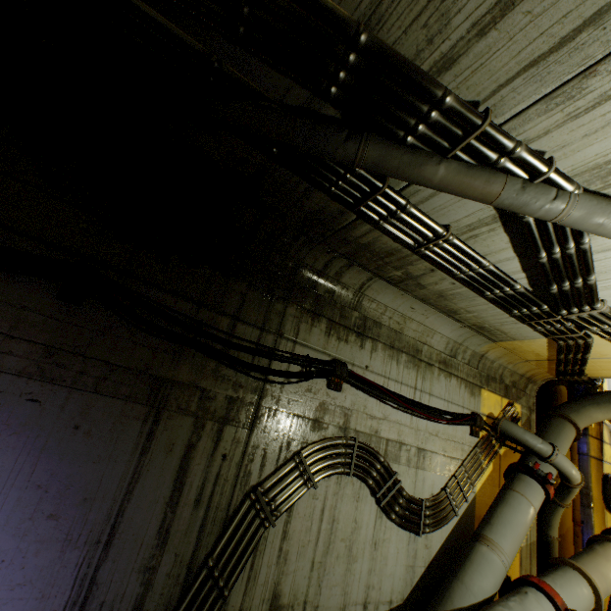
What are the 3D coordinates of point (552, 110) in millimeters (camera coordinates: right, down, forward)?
(1476, -1165, 1894)

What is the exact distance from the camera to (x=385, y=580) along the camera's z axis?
13.0 feet

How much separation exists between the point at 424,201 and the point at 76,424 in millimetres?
3610

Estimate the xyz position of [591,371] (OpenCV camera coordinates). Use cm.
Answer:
(506, 116, 558)

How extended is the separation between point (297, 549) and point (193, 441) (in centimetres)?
172

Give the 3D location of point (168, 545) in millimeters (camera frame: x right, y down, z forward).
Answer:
(-1260, 2207, 2856)

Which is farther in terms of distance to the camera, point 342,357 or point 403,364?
point 403,364

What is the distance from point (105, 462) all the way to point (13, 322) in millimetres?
1421

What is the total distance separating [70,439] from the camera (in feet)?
8.67

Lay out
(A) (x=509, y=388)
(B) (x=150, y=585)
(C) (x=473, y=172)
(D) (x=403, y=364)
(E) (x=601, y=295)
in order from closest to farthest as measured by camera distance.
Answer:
(C) (x=473, y=172) < (B) (x=150, y=585) < (E) (x=601, y=295) < (D) (x=403, y=364) < (A) (x=509, y=388)

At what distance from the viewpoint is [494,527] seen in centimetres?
435

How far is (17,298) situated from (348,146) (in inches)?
117

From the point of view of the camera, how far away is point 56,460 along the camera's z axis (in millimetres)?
2574

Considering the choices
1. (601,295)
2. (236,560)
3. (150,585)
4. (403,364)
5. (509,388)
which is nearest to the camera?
(150,585)

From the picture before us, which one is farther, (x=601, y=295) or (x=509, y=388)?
(x=509, y=388)

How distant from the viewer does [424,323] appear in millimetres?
5043

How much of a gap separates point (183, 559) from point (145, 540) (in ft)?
1.36

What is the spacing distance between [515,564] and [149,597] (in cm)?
583

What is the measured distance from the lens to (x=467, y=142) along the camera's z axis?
2.04 meters

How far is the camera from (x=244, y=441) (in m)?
3.38

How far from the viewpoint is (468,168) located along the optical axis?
2176 millimetres

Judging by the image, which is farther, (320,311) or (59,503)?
(320,311)

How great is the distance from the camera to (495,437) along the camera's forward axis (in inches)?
217
